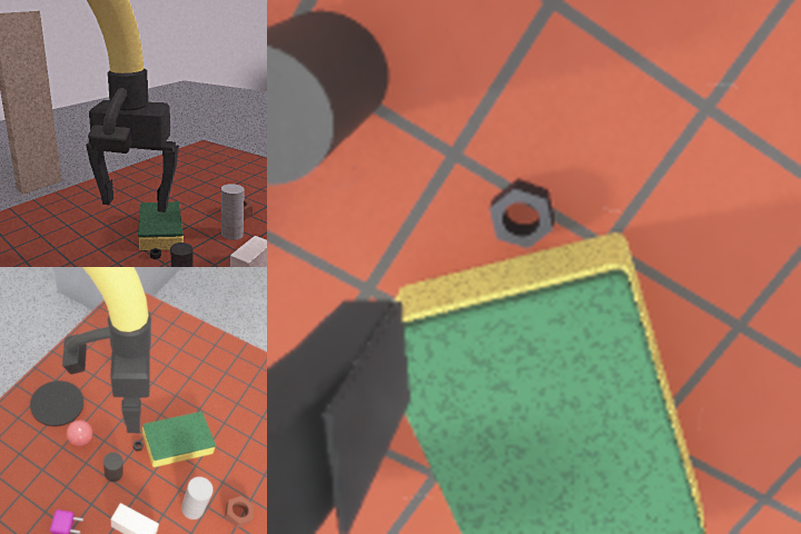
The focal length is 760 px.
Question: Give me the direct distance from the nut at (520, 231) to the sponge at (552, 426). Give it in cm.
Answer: 5.5 cm.

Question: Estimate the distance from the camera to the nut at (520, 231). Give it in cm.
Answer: 21.9 cm.

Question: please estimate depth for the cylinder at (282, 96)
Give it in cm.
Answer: 16.4 cm.

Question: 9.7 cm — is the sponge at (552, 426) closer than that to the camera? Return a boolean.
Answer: False

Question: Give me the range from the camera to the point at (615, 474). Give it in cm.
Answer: 22.4 cm.

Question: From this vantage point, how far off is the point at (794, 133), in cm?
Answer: 20.3 cm.

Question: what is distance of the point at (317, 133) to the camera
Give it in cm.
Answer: 16.7 cm.

